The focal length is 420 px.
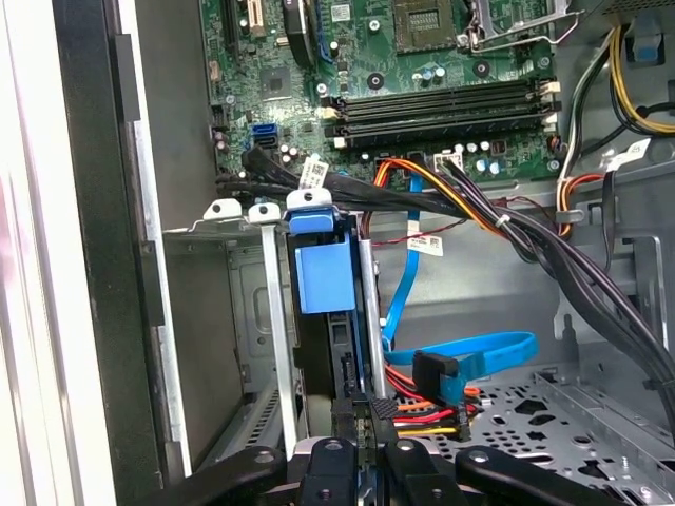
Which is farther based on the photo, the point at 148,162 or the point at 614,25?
the point at 614,25

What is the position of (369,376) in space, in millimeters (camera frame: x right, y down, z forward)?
(15, 50, 175)

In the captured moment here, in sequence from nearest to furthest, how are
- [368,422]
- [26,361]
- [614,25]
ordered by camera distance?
[368,422] → [614,25] → [26,361]

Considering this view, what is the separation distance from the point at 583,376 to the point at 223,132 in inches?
12.42

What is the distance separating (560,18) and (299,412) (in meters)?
0.292

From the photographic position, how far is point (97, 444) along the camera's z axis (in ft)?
1.106

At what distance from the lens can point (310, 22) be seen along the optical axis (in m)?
0.253

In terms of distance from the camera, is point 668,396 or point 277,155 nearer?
point 668,396

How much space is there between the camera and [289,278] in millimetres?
167

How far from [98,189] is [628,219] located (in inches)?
10.37

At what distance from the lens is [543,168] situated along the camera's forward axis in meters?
0.296

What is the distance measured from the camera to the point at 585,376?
0.297 m

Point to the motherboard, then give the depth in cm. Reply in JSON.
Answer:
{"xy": [422, 63], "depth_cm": 29.7}

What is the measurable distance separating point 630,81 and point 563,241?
162mm

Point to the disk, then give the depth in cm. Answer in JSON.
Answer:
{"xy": [325, 276], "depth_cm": 16.3}

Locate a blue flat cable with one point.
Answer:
[464, 353]

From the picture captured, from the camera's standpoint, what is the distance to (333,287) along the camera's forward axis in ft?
0.536

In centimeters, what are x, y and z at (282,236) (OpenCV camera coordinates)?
(-2.1, -0.8, 16.9)

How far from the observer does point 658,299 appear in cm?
21.7

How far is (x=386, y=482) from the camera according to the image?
11.0cm
